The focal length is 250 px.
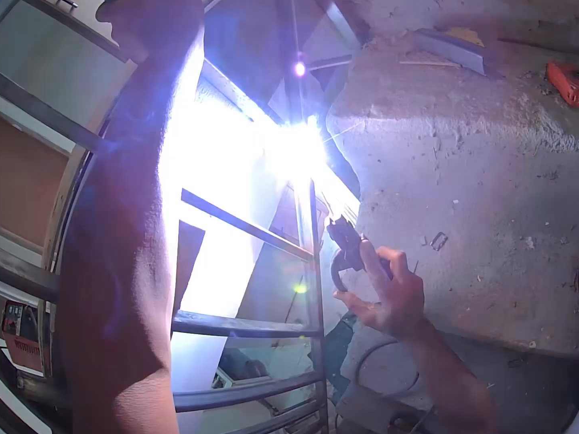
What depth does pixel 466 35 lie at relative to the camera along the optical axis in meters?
0.25

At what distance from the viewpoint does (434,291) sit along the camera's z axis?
37.0 centimetres

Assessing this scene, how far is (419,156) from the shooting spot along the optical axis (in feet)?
1.12

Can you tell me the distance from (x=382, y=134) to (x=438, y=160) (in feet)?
0.33

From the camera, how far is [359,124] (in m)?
0.35

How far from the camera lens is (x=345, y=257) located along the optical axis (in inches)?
11.95

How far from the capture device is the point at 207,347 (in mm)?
542

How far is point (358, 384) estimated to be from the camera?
574 mm

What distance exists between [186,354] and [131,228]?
56.3 centimetres

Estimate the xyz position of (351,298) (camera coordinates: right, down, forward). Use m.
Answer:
(0.088, 0.118, 0.336)

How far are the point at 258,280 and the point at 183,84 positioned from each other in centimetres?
49.0

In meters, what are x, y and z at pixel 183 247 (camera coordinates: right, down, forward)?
(-0.122, 0.034, 0.264)

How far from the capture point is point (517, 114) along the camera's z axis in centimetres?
19.0

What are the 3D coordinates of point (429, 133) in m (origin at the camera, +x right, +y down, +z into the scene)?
(0.191, -0.117, 0.287)

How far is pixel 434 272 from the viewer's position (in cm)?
38.3
